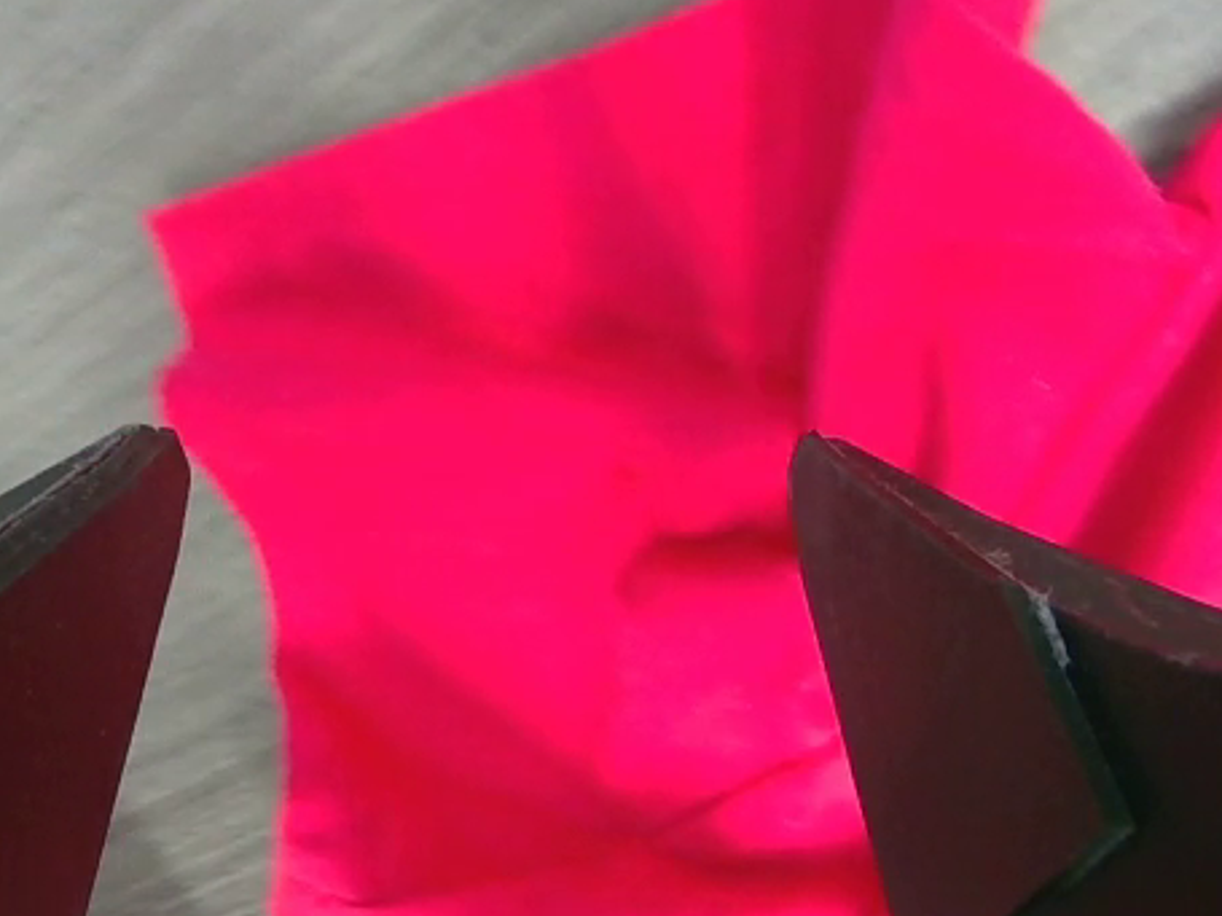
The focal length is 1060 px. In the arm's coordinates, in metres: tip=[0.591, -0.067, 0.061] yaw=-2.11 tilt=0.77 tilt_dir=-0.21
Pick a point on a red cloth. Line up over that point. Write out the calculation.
Red cloth: at (522, 337)
Spot straight below the gripper: (550, 396)
Offset right in the picture ≈ -0.005 m
Offset up in the picture ≈ 0.011 m
Picture right, in the arm's axes = (cos(yaw), sin(yaw)) = (cos(-2.11), sin(-2.11)) = (-0.513, -0.858)
Picture up, in the arm's axes = (-sin(yaw), cos(yaw)) = (0.858, -0.513)
Move = offset right × picture right + offset up × picture up = -0.005 × (-0.513, -0.858) + 0.011 × (0.858, -0.513) = (0.012, -0.001) m
Target = tip + move = (0.591, -0.067) + (0.012, -0.001) = (0.603, -0.068) m
Distance to move = √(0.012² + (-0.001)²) = 0.012 m
Lined up before moving (within 0.02 m)? 0.012 < 0.02, so yes
